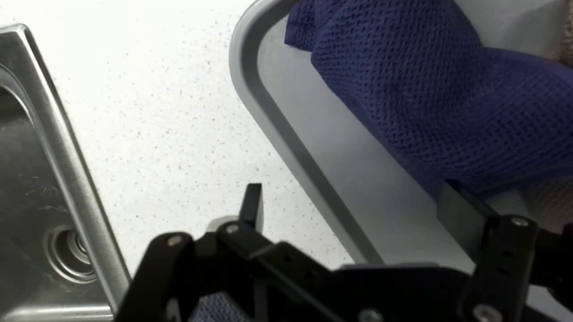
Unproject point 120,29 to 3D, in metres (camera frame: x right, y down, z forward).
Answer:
(-0.154, -0.117, 0.299)

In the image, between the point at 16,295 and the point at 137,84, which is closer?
the point at 137,84

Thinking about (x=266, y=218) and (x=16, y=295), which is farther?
(x=16, y=295)

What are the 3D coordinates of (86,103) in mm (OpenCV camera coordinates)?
(-203, -54, 328)

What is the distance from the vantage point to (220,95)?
30.0cm

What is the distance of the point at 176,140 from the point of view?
1.057 ft

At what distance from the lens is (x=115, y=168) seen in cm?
34.5

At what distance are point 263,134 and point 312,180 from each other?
62mm

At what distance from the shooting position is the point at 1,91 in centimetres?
35.3

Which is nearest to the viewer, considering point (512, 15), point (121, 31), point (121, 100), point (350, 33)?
point (350, 33)

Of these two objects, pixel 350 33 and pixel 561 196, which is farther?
pixel 561 196

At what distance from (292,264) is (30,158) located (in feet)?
1.96

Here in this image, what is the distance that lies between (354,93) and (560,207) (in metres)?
0.19

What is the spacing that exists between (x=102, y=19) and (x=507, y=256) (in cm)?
34.8

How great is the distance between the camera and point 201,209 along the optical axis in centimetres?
34.1

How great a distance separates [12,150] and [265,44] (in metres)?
0.49

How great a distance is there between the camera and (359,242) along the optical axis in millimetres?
307

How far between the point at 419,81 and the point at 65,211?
1.922 ft

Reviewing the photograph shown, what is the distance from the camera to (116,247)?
1.236 feet

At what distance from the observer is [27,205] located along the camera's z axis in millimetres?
554

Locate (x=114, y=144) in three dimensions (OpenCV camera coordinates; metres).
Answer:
(-0.180, -0.013, 0.336)

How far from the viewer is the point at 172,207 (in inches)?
13.65

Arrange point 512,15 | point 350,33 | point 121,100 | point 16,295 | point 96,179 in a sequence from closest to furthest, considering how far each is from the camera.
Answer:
point 350,33
point 512,15
point 121,100
point 96,179
point 16,295
